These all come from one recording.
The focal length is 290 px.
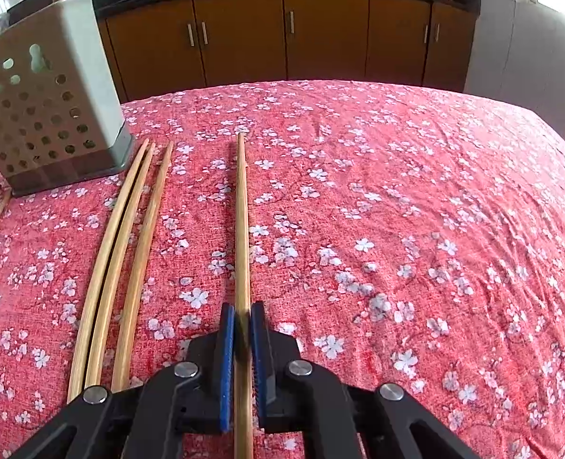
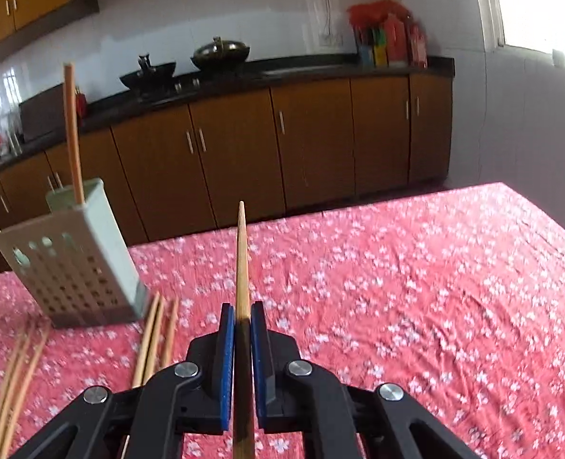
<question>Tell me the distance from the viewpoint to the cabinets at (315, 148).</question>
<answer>146.8cm</answer>
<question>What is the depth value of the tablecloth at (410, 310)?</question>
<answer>26.7cm</answer>
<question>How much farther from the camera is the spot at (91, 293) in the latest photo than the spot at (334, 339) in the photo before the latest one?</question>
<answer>12.5cm</answer>
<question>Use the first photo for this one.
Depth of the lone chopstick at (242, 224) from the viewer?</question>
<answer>16.3cm</answer>
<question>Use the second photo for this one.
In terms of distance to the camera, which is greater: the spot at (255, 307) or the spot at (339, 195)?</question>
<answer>The spot at (339, 195)</answer>
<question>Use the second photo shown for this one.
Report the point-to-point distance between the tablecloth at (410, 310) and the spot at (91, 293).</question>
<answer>32.3cm</answer>
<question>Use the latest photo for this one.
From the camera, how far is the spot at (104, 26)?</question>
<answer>126.2cm</answer>
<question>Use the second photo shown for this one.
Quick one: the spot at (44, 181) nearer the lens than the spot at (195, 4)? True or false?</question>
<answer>True</answer>
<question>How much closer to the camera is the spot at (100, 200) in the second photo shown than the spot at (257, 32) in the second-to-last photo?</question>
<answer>85.1cm</answer>
